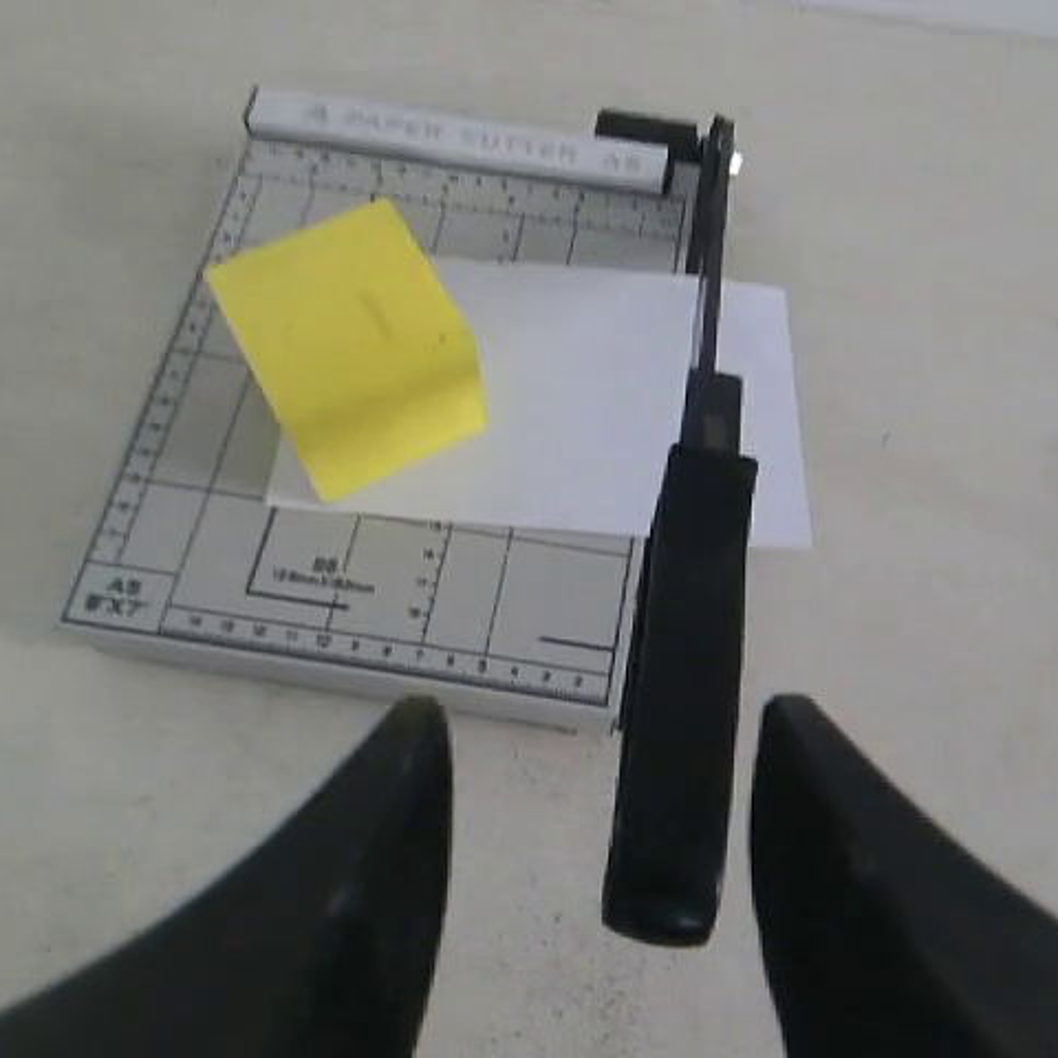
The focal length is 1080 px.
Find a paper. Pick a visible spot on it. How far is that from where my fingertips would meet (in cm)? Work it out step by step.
Where the fingertips would meet: pixel (606, 771), depth: about 12.0 cm
Paper: pixel (353, 336), depth: about 31.9 cm
Forward = object depth - fingertip depth = 31.9 - 12.0 = 19.9 cm
Right of the fingertips: about -7.5 cm
Down from the fingertips: about -7.5 cm
Total distance = sqrt(forward^2 + right^2 + down^2) = sqrt(19.9^2 + (-7.5)^2 + (-7.5)^2) = 22.6 cm
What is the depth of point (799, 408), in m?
0.42
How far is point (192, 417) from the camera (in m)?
0.37
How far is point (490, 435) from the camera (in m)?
0.37
